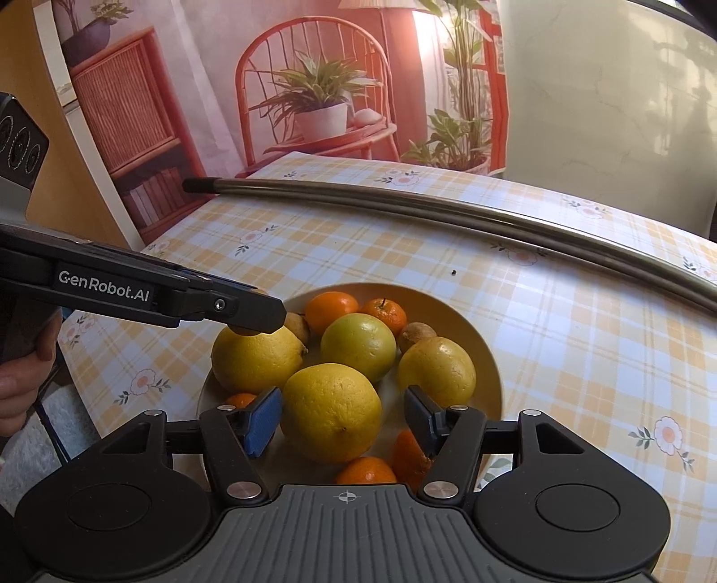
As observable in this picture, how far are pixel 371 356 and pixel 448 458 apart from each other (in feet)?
0.427

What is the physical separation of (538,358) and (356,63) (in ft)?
2.672

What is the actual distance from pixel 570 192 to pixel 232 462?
59.00 inches

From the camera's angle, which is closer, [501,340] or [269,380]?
[269,380]

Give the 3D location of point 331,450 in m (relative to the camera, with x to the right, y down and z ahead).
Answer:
(-0.005, 0.066, 0.154)

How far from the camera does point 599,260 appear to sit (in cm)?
25.4

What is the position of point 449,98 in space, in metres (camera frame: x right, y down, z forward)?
(0.329, -0.660, 0.838)

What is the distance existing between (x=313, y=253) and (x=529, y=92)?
1212 millimetres

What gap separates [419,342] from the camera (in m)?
0.194

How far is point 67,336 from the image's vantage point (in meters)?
0.355

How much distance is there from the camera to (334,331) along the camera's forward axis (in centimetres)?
21.0

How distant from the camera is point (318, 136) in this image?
75.9 centimetres

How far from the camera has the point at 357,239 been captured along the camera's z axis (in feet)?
1.200

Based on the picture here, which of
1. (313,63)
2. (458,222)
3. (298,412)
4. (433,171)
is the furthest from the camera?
(313,63)

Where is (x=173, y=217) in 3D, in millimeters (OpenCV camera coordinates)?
(-407, -232, 710)

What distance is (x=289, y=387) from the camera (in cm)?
16.8

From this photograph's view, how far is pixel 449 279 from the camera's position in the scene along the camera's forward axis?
29.3 cm

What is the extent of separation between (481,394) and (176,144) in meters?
0.758

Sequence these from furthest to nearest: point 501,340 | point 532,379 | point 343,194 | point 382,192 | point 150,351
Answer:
point 343,194
point 382,192
point 150,351
point 501,340
point 532,379

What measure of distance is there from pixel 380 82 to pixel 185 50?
499 millimetres

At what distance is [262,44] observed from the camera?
55.7 cm

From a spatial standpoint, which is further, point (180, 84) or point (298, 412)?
point (180, 84)

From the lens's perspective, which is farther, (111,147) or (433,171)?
(111,147)
